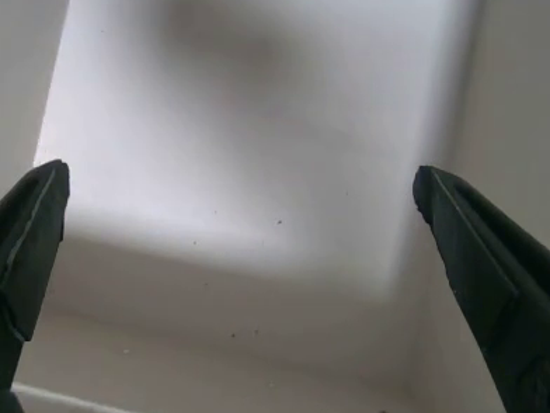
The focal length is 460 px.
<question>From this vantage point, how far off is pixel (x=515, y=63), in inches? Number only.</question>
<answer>10.6</answer>
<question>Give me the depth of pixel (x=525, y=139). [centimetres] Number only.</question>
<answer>24.9</answer>
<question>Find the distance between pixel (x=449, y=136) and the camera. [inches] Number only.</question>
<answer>12.3</answer>
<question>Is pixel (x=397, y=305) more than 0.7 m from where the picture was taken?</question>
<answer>No.</answer>
